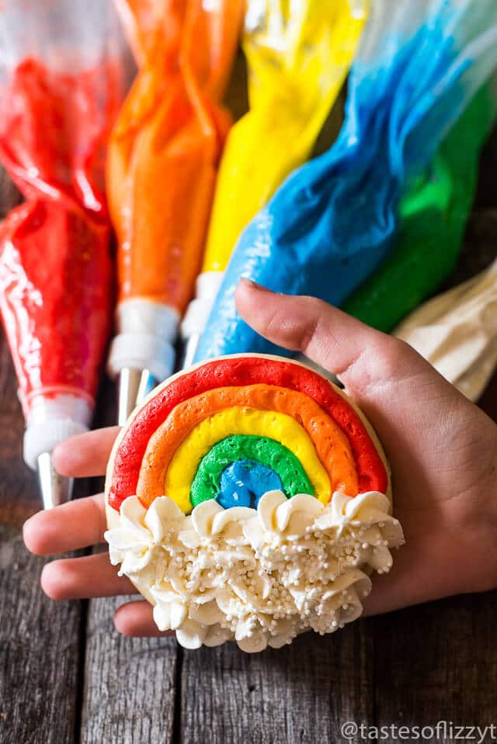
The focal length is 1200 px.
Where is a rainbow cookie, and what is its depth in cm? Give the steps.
Location: (250, 503)
Edges: (180, 373), (318, 631)
Apparent span = √((318 − 180)² + (631 − 373)²) = 293 px
Actual span ≈ 8.0 cm
Depth = focal length × actual span / apparent span = 1200 × 8.0 / 293 = 32.8 cm
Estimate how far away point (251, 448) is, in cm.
32.9
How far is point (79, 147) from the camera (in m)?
0.43
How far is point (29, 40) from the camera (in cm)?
44.3
